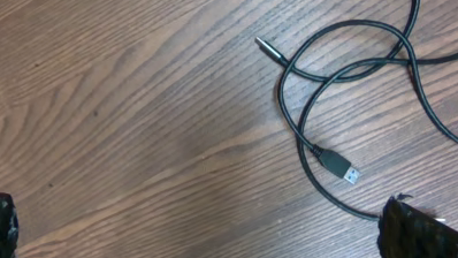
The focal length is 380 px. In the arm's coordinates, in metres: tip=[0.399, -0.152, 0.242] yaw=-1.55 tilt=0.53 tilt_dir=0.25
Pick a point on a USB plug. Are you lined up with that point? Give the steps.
USB plug: pixel (334, 162)
Spot straight below the gripper: (238, 139)
Gap right in the picture ≈ 0.083 m
Gap up in the picture ≈ -0.018 m
Picture right, in the arm's axes = (cos(yaw), sin(yaw)) = (cos(-1.55), sin(-1.55)) = (0.021, -1.000)
Picture up, in the arm's axes = (-sin(yaw), cos(yaw)) = (1.000, 0.021)
Move = gap right × picture right + gap up × picture up = 0.083 × (0.021, -1.000) + (-0.018) × (1.000, 0.021) = (-0.016, -0.083) m
Goal = tip + move = (0.399, -0.152) + (-0.016, -0.083) = (0.383, -0.235) m
Distance to move = √((-0.016)² + (-0.083)²) = 0.085 m
Lined up (within 0.02 m)? 0.085 ≥ 0.02, so no
